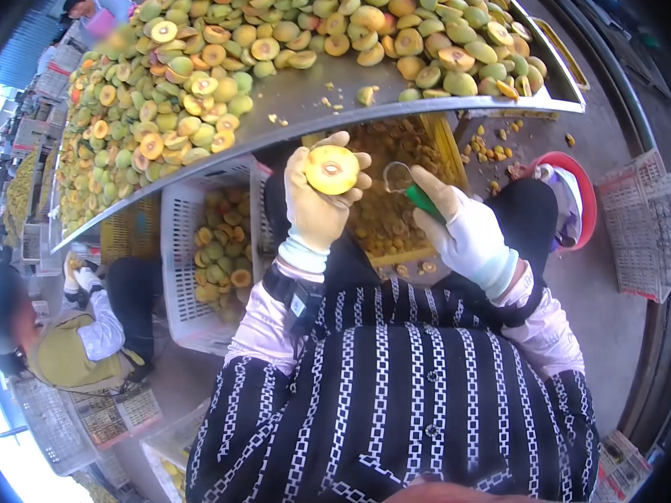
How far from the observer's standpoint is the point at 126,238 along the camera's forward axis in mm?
986

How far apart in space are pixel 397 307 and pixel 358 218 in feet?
1.321

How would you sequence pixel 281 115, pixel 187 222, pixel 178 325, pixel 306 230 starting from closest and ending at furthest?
pixel 306 230
pixel 281 115
pixel 178 325
pixel 187 222

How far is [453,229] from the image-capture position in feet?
0.789

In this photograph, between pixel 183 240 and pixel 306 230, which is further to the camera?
pixel 183 240

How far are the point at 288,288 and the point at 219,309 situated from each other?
674 millimetres

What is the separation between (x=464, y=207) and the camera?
23.7 centimetres

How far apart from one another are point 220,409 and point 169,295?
2.082ft

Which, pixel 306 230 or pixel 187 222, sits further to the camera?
pixel 187 222

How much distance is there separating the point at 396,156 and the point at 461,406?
0.664 meters

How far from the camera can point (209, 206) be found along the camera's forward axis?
81.1cm

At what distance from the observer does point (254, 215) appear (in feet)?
1.934

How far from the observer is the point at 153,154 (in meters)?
0.430

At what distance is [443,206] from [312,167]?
14.9cm

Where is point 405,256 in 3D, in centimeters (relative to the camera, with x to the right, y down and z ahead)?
(16.0, 1.1, 57.0)

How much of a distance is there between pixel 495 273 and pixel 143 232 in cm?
112.9

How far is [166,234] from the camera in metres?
0.676

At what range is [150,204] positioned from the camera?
2.900 ft

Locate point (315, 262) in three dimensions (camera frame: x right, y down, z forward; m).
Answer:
(-0.026, 0.013, 0.328)

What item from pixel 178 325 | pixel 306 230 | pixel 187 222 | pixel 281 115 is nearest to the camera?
pixel 306 230

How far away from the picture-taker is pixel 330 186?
0.285 metres

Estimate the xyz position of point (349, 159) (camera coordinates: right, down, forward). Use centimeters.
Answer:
(1.7, -10.6, 28.3)
